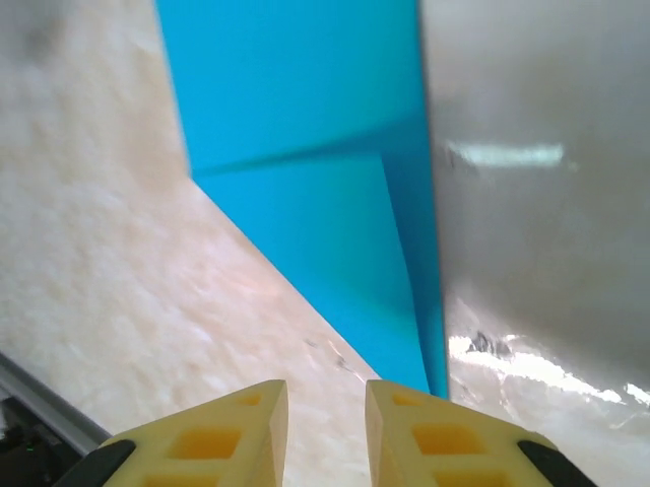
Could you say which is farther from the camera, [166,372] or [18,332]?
[18,332]

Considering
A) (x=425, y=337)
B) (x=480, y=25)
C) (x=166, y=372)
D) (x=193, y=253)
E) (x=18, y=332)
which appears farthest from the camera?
(x=18, y=332)

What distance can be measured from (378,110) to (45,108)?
0.223m

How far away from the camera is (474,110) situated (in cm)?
10.4

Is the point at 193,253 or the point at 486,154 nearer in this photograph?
the point at 486,154

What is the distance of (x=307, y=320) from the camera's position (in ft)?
0.503

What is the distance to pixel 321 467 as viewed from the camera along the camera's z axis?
0.166 m

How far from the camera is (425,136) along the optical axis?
0.112 meters

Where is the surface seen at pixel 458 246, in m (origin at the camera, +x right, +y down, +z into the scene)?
(0.038, -0.001, 0.114)

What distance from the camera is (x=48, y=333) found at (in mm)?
314

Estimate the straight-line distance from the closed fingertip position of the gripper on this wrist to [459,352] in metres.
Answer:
0.049

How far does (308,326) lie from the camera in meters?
0.153

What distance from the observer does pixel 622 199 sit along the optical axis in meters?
0.091

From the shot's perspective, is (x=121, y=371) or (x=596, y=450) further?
(x=121, y=371)

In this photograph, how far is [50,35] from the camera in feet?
0.709

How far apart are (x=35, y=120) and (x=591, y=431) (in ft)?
1.043

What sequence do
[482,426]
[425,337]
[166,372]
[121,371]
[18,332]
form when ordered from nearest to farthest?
[482,426] → [425,337] → [166,372] → [121,371] → [18,332]

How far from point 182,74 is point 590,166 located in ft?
0.490

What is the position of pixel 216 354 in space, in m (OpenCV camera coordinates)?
(-0.052, 0.051, 0.190)

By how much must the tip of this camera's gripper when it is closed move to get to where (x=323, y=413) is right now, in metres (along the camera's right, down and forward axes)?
(-0.001, 0.031, 0.065)

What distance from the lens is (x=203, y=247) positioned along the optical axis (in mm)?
179

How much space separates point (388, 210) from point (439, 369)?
0.172 feet

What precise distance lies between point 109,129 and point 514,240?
0.646ft

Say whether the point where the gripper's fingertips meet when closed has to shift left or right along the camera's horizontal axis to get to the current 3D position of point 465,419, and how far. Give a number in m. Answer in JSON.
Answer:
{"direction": "right", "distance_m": 0.024}

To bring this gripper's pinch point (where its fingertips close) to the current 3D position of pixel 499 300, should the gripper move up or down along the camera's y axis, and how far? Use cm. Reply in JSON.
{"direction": "up", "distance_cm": 2.1}

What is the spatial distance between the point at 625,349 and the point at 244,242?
12.9cm

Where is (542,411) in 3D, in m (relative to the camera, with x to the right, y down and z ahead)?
(0.061, 0.046, 0.110)
